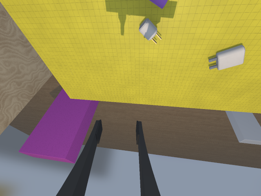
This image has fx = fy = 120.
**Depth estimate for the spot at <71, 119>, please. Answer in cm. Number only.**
123.4

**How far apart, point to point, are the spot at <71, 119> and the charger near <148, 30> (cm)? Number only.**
126.5

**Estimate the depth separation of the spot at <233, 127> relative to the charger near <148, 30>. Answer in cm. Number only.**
105.8

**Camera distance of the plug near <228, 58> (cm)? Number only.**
24.8

